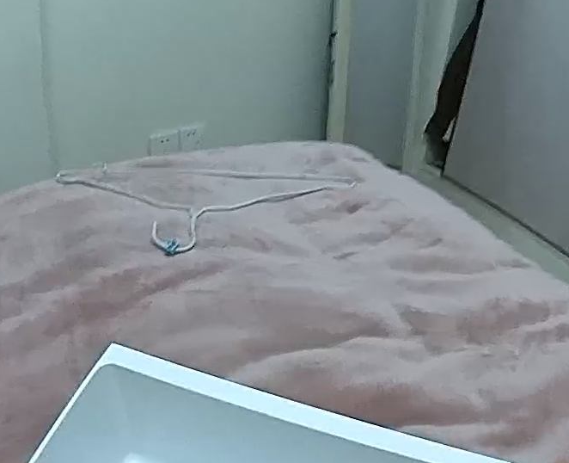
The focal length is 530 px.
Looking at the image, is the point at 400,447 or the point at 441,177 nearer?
the point at 400,447

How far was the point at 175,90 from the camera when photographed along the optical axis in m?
1.31

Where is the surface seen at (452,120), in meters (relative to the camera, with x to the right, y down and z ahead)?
(0.616, -0.435, 1.891)

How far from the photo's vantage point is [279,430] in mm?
278

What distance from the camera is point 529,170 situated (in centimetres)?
164.9

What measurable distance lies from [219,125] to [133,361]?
47.66 inches

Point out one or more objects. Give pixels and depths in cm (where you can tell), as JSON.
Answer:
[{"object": "white hanger", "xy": [200, 201]}, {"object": "white tray", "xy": [209, 386], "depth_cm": 28.7}]

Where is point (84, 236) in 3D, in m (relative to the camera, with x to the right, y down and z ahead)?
(-0.218, -0.002, 0.553)

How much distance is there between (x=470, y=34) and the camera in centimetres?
174.9

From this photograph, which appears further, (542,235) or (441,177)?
(441,177)

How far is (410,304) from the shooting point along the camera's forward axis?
1.660 feet

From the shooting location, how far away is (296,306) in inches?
19.10

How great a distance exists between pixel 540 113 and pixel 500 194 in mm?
343

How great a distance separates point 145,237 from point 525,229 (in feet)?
4.98

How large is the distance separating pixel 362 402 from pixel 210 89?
113.5 centimetres

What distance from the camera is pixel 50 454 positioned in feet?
0.82

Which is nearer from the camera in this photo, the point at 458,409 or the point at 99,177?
the point at 458,409

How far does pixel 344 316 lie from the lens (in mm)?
482
